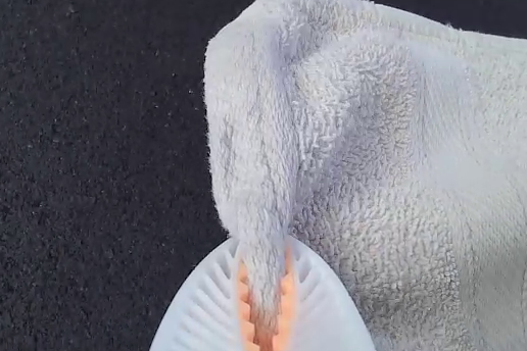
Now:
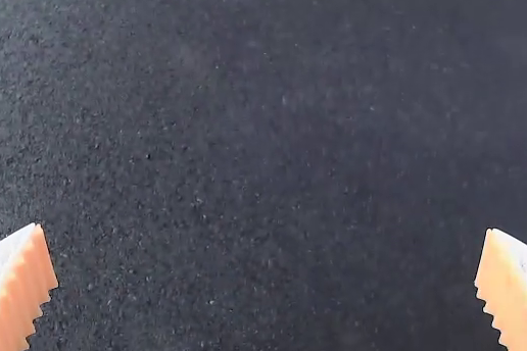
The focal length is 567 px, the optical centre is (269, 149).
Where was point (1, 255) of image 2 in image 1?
on the gripper
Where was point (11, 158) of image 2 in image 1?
out of view
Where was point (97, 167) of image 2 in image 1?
out of view
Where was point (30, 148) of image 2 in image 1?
out of view
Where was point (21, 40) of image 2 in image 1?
out of view
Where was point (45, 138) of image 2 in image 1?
out of view
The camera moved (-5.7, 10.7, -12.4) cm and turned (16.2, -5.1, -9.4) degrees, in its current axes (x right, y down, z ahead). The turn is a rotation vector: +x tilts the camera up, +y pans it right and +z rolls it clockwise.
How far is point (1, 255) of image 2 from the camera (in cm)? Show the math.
In image 1: it moves with the camera, so can't triangulate
Depth ≈ 10.9 cm
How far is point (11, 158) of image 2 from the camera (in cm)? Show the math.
In image 1: out of view, so can't triangulate
Depth ≈ 22.1 cm
